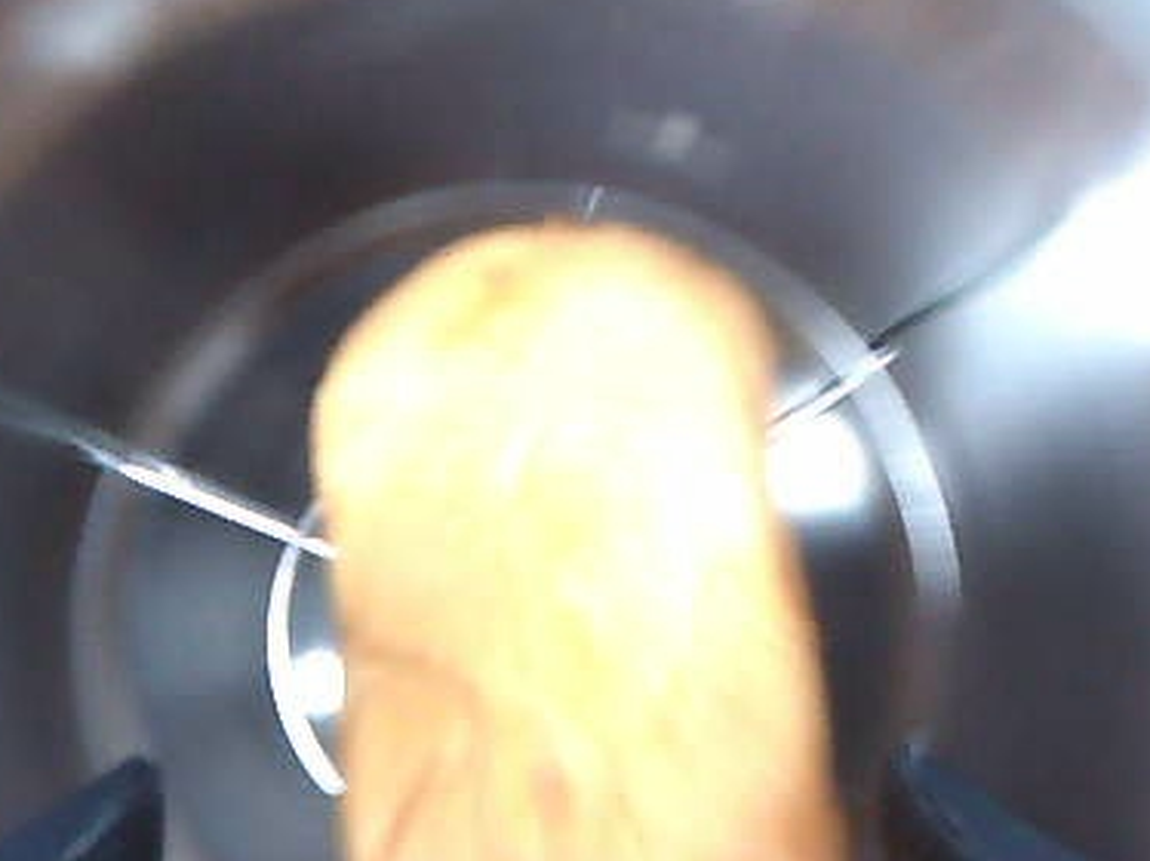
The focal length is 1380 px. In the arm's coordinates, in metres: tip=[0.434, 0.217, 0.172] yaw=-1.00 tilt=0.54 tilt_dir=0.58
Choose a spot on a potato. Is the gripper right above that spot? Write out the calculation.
Potato: at (573, 659)
Spot straight below the gripper: (530, 799)
Offset right in the image ≈ 0.004 m
Offset up in the image ≈ 0.013 m
Image right, in the arm's axes = (cos(yaw), sin(yaw)) = (cos(-1.00), sin(-1.00)) = (0.540, -0.841)
Image up, in the arm's axes = (-sin(yaw), cos(yaw)) = (0.841, 0.540)
Move = offset right · image right + offset up · image up = 0.004 · (0.540, -0.841) + 0.013 · (0.841, 0.540) = (0.013, 0.004) m
New position = tip + move = (0.434, 0.217) + (0.013, 0.004) = (0.447, 0.221) m
Distance to move = √(0.013² + 0.004²) = 0.014 m
Lined up (within 0.02 m)? 0.014 < 0.02, so yes
